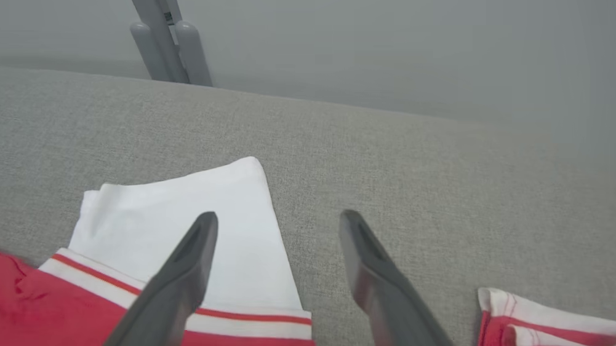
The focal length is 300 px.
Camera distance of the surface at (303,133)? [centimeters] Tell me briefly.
The z-distance from the camera to the surface at (303,133) is 25.6 centimeters.
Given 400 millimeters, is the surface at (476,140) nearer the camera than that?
yes
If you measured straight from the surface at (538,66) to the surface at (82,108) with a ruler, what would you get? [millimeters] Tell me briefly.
Between the surface at (538,66) and the surface at (82,108), the distance is 580 millimeters.
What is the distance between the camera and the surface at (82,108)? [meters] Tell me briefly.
The estimated depth of the surface at (82,108) from the camera is 0.244 meters.
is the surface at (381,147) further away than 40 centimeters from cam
no
